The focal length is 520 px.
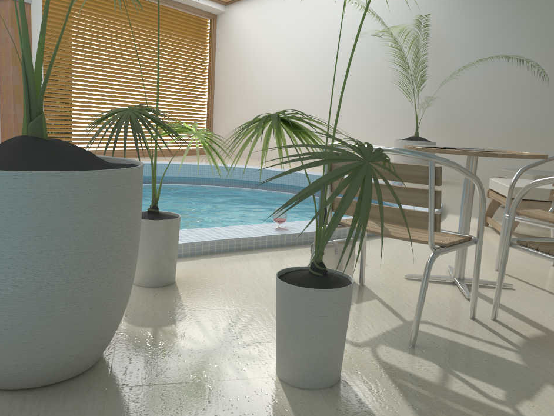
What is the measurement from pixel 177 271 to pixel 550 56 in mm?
7602

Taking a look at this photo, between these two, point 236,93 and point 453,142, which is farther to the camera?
point 236,93

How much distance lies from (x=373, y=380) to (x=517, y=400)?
1.45ft

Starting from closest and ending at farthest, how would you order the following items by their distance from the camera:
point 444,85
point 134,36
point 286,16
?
point 444,85 → point 134,36 → point 286,16

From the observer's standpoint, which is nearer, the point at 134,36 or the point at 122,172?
the point at 122,172

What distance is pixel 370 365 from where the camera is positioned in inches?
70.1

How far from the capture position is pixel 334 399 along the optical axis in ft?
5.06

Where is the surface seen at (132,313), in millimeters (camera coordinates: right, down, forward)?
(-588, 430, 2127)

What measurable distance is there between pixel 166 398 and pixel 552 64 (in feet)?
27.7

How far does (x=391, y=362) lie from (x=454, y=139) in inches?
306

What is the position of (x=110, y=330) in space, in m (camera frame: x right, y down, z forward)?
(-0.51, 0.37, 1.61)

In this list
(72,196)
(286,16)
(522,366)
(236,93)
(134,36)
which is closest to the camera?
(72,196)

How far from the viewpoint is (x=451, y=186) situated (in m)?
7.91

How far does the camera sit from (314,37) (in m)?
10.1

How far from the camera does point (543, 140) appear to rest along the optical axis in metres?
8.19

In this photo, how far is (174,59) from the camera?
10646 millimetres

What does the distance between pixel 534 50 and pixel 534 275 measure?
20.8ft

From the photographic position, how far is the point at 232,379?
163 centimetres

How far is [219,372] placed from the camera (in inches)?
65.8

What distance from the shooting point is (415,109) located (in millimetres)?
8309

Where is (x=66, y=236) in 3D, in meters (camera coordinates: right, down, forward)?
(-0.55, 0.08, 1.37)

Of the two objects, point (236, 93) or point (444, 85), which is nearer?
point (444, 85)

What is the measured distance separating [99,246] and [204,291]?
1.06 m
